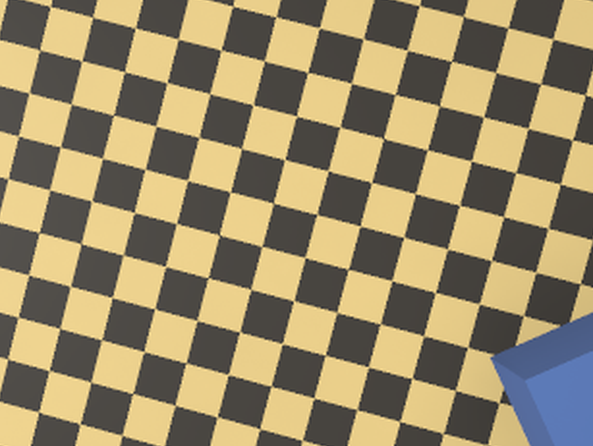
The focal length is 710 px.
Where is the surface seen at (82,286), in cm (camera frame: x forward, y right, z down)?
(22.9, -7.0, 2.1)

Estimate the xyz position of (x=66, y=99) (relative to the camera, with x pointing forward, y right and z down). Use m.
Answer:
(0.231, -0.074, -0.040)

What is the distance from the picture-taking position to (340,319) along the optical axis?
22.5cm

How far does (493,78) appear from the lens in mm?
226

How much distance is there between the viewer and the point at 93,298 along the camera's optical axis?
0.229 m

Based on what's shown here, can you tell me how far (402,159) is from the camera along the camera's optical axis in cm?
22.6

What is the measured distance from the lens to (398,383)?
0.733 feet

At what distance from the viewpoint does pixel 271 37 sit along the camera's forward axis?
229 millimetres

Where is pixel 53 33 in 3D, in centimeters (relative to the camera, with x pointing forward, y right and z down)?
(23.2, -7.9, -6.1)

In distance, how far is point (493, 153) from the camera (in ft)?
0.738

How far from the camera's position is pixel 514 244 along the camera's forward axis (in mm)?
223

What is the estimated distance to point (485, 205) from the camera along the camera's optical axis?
0.224 m

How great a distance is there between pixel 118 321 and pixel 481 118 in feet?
0.437

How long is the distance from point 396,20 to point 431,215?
0.205ft
